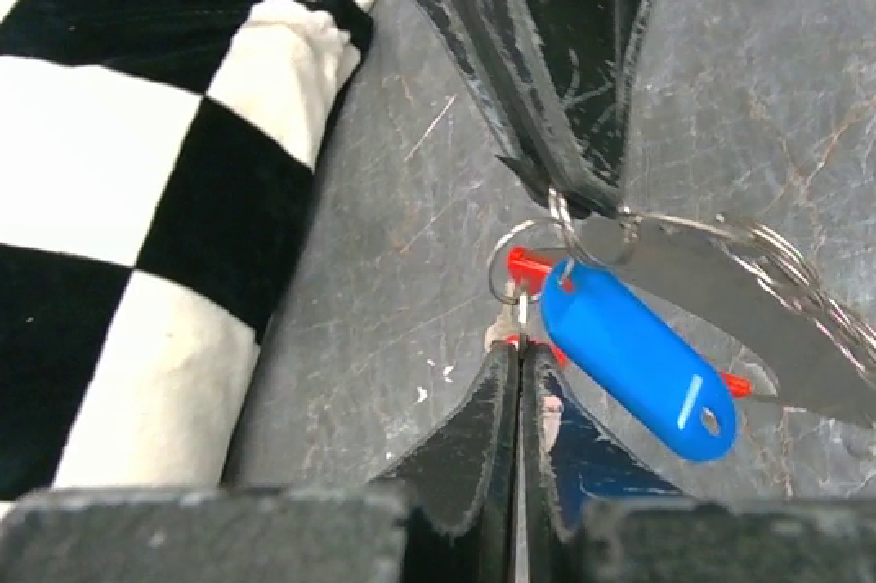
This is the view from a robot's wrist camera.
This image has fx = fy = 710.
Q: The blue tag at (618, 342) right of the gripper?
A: yes
